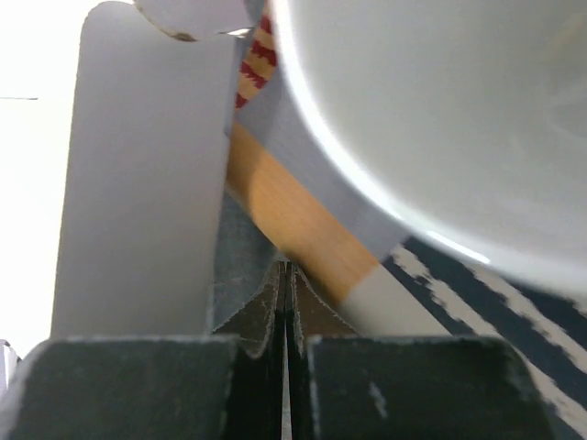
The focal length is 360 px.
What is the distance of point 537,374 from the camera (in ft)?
0.322

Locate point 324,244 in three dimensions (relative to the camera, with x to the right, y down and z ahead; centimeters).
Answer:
(1.2, 0.8, 13.0)

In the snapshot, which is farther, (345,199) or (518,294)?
(345,199)

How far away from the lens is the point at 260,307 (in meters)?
0.096

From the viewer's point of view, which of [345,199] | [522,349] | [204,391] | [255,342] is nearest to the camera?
[204,391]

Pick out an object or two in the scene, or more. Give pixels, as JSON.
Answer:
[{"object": "white mug", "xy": [440, 110]}]

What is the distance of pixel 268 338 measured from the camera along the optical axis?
2.94 inches

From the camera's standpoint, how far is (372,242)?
125 millimetres

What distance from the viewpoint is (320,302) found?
100mm

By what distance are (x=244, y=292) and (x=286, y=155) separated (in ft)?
0.264

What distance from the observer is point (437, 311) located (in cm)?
11.2

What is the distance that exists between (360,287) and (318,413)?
0.093 m

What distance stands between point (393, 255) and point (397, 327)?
2.4cm

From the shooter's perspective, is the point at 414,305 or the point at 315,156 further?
the point at 315,156

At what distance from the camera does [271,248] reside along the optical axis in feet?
0.571

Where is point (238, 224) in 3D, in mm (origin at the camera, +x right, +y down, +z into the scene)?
(-28, 2, 188)

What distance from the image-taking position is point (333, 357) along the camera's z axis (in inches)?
1.29

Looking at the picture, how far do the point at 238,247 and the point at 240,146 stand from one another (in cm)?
5.9
